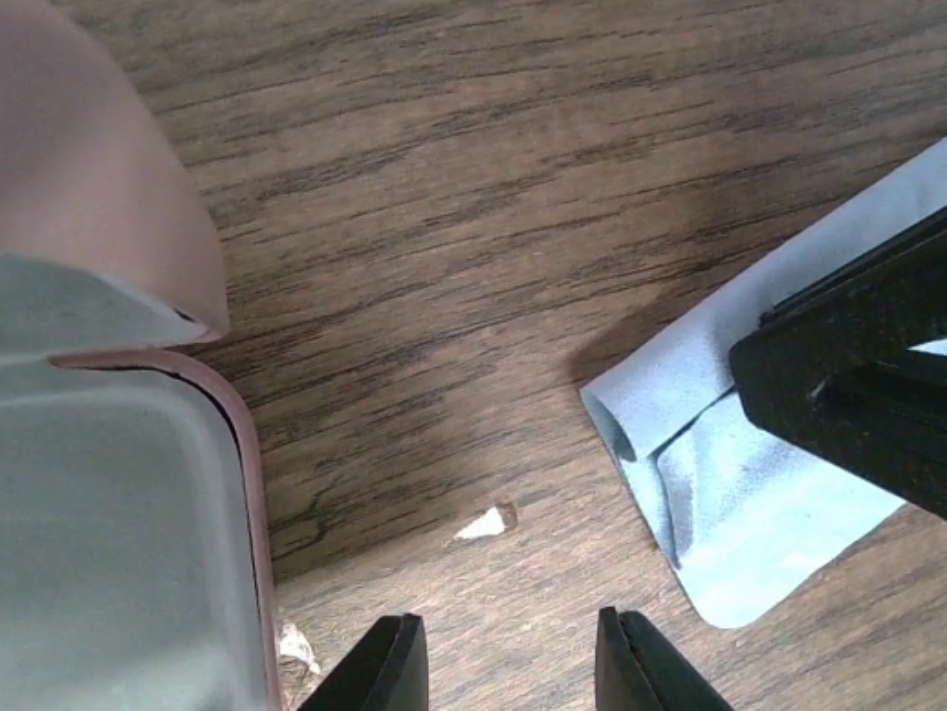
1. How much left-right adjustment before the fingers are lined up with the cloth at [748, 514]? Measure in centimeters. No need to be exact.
Right: 4 centimeters.
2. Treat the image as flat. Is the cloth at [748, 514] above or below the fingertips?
Above.
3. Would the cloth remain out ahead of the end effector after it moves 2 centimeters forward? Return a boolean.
True
